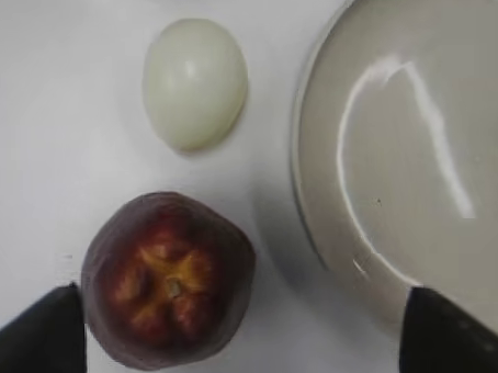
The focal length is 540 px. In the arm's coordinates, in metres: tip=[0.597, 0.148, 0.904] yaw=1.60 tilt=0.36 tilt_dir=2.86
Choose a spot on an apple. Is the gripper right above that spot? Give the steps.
Apple: at (168, 281)
Spot straight below the gripper: (223, 286)
Error right in the picture ≈ -0.017 m
Error up in the picture ≈ 0.002 m
Picture right, in the arm's axes = (cos(yaw), sin(yaw)) = (cos(1.60), sin(1.60)) = (-0.029, 1.000)
Picture up, in the arm's axes = (-sin(yaw), cos(yaw)) = (-1.000, -0.029)
Move = error right · picture right + error up · picture up = -0.017 · (-0.029, 1.000) + 0.002 · (-1.000, -0.029) = (-0.002, -0.017) m
Target = tip + move = (0.597, 0.148) + (-0.002, -0.017) = (0.595, 0.131) m
Distance to move = √((-0.002)² + (-0.017)²) = 0.017 m
Lined up (within 0.02 m)? 0.017 < 0.02, so yes
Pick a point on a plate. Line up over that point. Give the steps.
Plate: at (450, 147)
Spot straight below the gripper: (223, 286)
Error right in the picture ≈ 0.109 m
Error up in the picture ≈ 0.049 m
Picture right, in the arm's axes = (cos(yaw), sin(yaw)) = (cos(1.60), sin(1.60)) = (-0.029, 1.000)
Picture up, in the arm's axes = (-sin(yaw), cos(yaw)) = (-1.000, -0.029)
Move = error right · picture right + error up · picture up = 0.109 · (-0.029, 1.000) + 0.049 · (-1.000, -0.029) = (-0.052, 0.108) m
Target = tip + move = (0.597, 0.148) + (-0.052, 0.108) = (0.545, 0.256) m
Distance to move = √((-0.052)² + 0.108²) = 0.120 m
Lined up already (within 0.02 m)? 0.120 ≥ 0.02, so no
